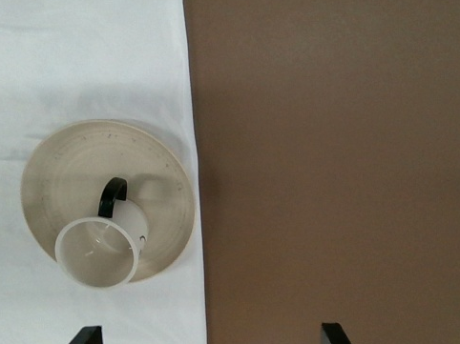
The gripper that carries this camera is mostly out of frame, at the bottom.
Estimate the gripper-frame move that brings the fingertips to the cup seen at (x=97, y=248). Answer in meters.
0.180 meters to the left, 0.052 meters down and 0.346 meters forward
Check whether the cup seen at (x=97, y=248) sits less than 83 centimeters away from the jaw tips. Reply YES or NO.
YES
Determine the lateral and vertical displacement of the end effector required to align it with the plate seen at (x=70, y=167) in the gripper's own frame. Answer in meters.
0.206 meters to the left and 0.061 meters up
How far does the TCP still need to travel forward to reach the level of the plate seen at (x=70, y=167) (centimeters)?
Roughly 33.1 centimeters
